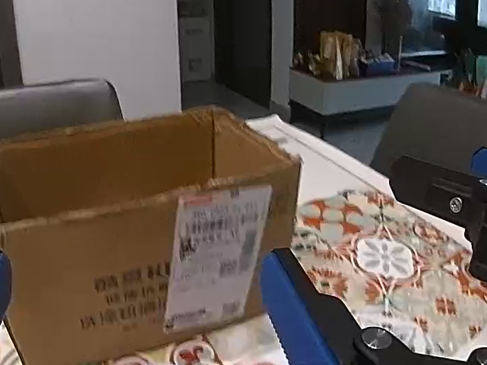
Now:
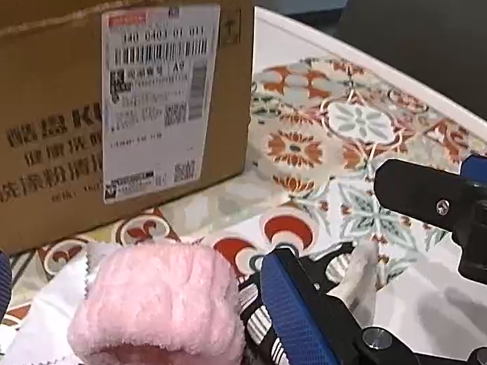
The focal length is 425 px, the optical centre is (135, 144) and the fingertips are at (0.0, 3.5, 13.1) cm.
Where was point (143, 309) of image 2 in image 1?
out of view
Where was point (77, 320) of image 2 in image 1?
out of view
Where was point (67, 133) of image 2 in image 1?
[142, 282]
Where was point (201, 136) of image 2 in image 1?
[247, 282]
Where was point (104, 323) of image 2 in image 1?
out of view
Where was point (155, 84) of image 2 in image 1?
[214, 246]
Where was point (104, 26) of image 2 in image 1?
[180, 207]
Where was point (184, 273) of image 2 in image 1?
out of view
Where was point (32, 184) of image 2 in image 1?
[108, 317]
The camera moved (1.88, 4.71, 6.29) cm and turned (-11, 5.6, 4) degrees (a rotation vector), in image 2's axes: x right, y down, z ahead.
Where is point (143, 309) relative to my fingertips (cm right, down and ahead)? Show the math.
Same point in image 1: out of view, so can't triangulate
Depth ≈ 15.7 cm
Right of the camera ≈ 0.3 cm
Down from the camera ≈ 6.4 cm
From the fingertips = (right, down, depth) − fingertips = (0.3, 6.4, 15.7) − (0.0, 3.5, 13.1) = (0.3, 2.9, 2.6) cm
Between the fingers? no
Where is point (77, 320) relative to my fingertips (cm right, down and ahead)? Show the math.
Same point in image 1: out of view, so can't triangulate
Depth ≈ 17.1 cm
Right of the camera ≈ -2.5 cm
Down from the camera ≈ 7.6 cm
From the fingertips = (right, down, depth) − fingertips = (-2.5, 7.6, 17.1) − (0.0, 3.5, 13.1) = (-2.5, 4.1, 4.0) cm
Between the fingers? no
